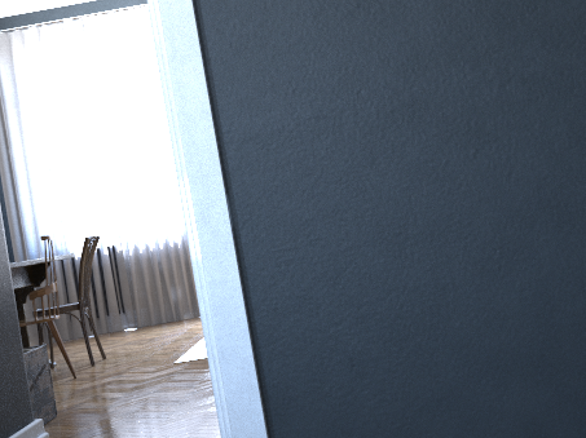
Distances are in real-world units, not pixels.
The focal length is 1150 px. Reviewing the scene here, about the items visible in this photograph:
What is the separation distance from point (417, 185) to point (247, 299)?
440 millimetres

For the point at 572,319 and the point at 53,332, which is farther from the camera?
the point at 53,332

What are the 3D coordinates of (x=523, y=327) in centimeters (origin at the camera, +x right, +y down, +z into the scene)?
(49, 23, 246)

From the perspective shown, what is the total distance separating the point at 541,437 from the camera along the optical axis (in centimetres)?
246

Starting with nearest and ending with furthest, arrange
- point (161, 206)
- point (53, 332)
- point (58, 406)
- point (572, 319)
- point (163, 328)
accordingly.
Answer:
point (572, 319) < point (58, 406) < point (53, 332) < point (163, 328) < point (161, 206)

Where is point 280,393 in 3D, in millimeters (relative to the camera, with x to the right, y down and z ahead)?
(-27, 372, 2493)

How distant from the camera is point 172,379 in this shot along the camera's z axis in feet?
19.3

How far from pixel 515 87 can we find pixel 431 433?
0.76 m

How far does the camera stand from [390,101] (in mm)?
2476

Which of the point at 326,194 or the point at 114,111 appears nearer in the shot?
the point at 326,194

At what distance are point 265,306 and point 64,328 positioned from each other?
788 cm

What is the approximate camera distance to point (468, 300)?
8.10 ft

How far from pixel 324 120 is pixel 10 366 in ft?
7.96

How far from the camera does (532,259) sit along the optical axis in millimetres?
2462

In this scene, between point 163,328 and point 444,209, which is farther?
point 163,328

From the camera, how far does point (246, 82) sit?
98.1 inches

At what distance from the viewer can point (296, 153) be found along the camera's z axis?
8.16 ft

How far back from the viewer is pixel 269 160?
8.17ft

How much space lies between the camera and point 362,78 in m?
2.48

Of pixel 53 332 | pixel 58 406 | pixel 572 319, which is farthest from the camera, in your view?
pixel 53 332

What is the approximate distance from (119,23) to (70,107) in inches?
33.8

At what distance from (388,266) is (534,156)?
39 centimetres

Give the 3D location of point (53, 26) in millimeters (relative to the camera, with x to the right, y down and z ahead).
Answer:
(-2119, -1706, 10093)
